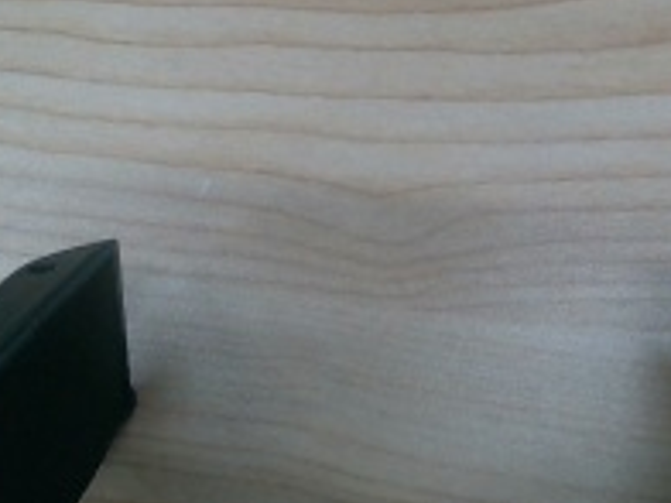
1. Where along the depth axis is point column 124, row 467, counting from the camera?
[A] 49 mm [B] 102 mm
[B] 102 mm
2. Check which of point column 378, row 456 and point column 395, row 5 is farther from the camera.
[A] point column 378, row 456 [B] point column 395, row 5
[B] point column 395, row 5
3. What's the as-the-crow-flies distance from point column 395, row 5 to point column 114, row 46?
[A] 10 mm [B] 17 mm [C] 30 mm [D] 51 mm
[D] 51 mm
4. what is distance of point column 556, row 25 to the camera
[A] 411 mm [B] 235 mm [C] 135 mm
[C] 135 mm
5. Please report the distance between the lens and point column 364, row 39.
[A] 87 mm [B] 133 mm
[B] 133 mm
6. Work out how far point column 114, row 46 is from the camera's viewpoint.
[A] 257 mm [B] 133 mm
[B] 133 mm
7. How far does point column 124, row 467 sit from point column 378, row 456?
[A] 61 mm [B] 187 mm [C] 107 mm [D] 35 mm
[D] 35 mm
